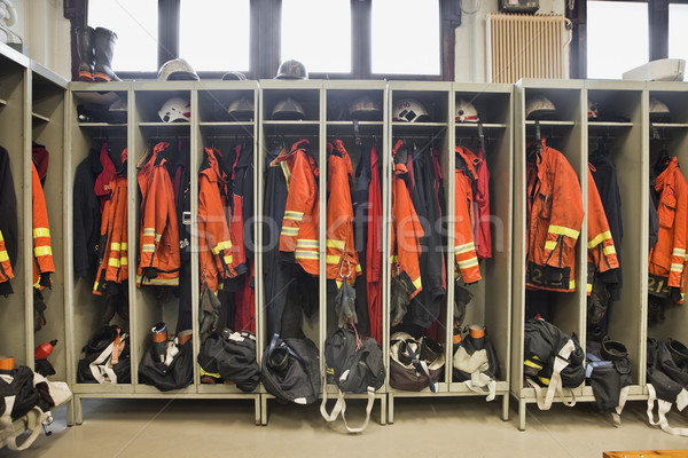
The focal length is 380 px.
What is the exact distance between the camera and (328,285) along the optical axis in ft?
8.66

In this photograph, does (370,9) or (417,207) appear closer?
(417,207)

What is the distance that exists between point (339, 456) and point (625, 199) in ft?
7.48

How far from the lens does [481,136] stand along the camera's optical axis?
91.4 inches

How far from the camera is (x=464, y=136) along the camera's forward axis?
8.73ft

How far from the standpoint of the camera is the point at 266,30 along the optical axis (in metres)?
3.03

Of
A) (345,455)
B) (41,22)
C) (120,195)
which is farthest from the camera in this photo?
(41,22)

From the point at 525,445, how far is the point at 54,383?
262 cm

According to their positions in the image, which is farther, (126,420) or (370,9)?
(370,9)

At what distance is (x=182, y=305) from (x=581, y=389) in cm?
250

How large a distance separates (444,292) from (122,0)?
327 cm

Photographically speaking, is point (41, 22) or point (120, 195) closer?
point (120, 195)

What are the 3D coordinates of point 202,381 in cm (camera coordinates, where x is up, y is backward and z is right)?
(-93, -231, -86)

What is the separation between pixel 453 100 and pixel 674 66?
1.41 metres

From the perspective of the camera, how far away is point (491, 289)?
2.58m

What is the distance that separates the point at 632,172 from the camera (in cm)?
231

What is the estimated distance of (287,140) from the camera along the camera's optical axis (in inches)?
104

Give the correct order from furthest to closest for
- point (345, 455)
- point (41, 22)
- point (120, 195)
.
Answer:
1. point (41, 22)
2. point (120, 195)
3. point (345, 455)

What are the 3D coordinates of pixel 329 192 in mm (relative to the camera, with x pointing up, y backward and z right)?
(222, -2320, -88)

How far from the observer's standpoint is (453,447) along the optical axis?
2.04m

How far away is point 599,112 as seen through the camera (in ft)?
8.07

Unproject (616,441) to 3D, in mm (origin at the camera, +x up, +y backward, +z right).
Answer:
(-1179, -2094, 1510)

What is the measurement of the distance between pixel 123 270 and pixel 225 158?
3.17 ft
